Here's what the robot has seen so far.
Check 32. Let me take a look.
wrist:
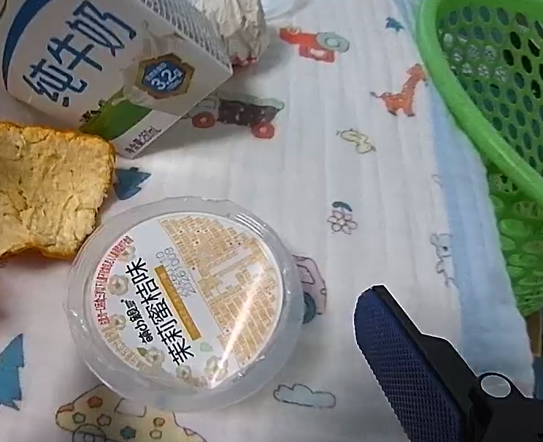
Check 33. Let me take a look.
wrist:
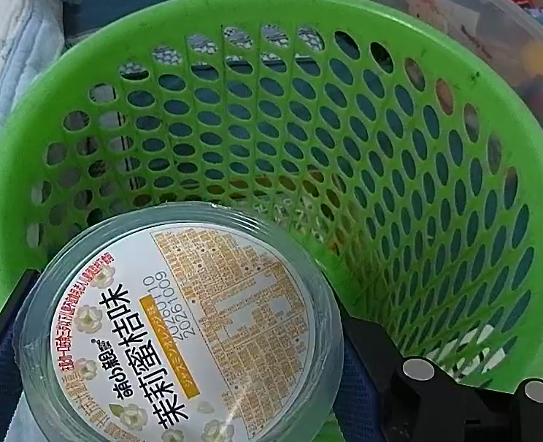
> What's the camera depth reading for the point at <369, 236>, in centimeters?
I'd say 36.5 cm.
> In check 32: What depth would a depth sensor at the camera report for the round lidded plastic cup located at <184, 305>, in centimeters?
Its depth is about 13.4 cm.
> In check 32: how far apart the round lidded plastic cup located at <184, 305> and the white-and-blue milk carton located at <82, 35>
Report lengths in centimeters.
Approximately 9.9 cm.
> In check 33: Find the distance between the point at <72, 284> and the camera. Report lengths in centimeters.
Estimated at 9.2 cm.
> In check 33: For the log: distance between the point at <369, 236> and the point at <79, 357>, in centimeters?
Roughly 30.4 cm in a straight line.
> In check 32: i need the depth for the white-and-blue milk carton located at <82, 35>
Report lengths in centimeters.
I'd say 13.8 cm.
